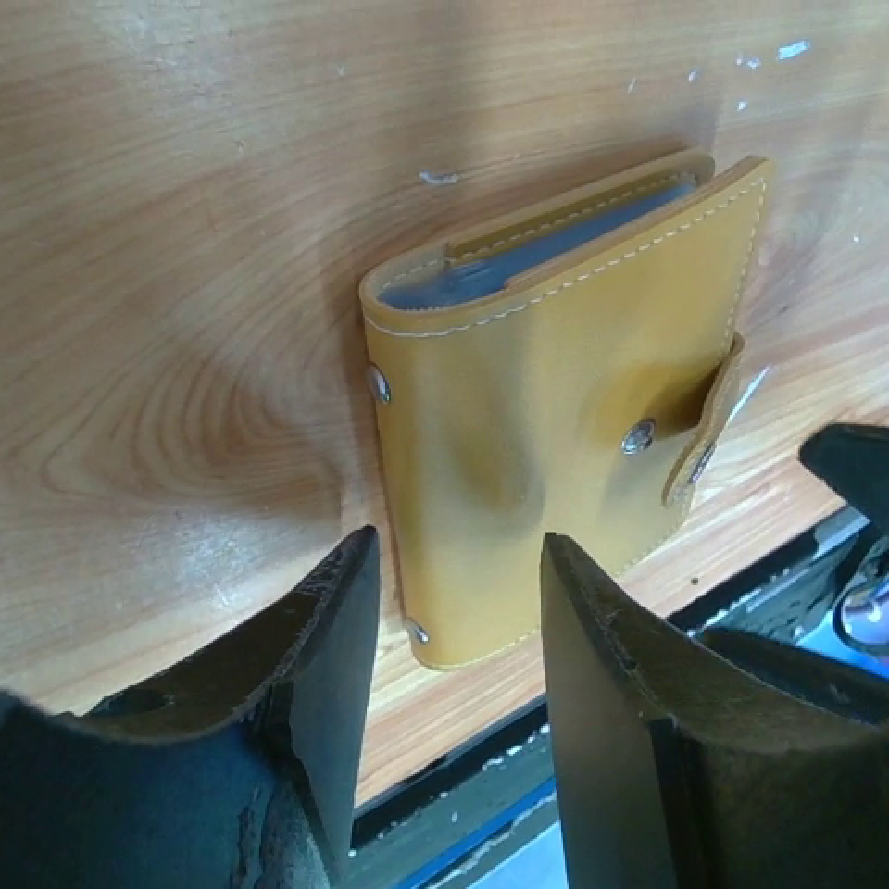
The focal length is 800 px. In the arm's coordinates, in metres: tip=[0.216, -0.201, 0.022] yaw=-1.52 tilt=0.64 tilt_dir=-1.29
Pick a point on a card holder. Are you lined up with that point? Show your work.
Card holder: pixel (552, 341)
Where the gripper would land if it went straight down: (459, 546)
Offset right in the image ≈ 0.015 m
Offset up in the image ≈ 0.041 m
Image right, in the arm's axes = (cos(yaw), sin(yaw)) = (cos(-1.52), sin(-1.52)) = (0.051, -0.999)
Image up, in the arm's axes = (-sin(yaw), cos(yaw)) = (0.999, 0.051)
Move = offset right · image right + offset up · image up = 0.015 · (0.051, -0.999) + 0.041 · (0.999, 0.051) = (0.042, -0.013) m
New position = tip + move = (0.216, -0.201) + (0.042, -0.013) = (0.258, -0.214) m
Distance to move = √(0.042² + (-0.013)²) = 0.044 m
Lined up (within 0.02 m)? 0.044 ≥ 0.02, so no
